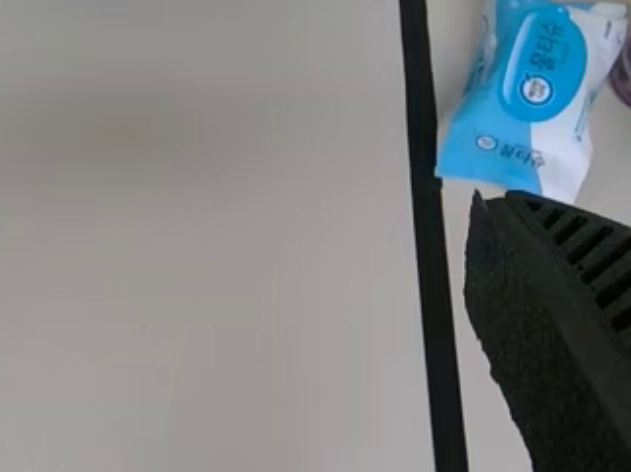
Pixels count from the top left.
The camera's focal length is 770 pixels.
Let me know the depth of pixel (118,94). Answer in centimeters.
About 48.0 centimeters

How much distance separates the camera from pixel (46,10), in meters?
About 0.497 meters

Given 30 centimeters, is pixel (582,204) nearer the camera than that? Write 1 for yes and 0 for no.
0

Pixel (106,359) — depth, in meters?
About 0.423 meters

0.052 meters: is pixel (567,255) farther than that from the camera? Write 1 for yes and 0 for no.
1

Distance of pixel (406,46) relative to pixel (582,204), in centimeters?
About 15.1 centimeters

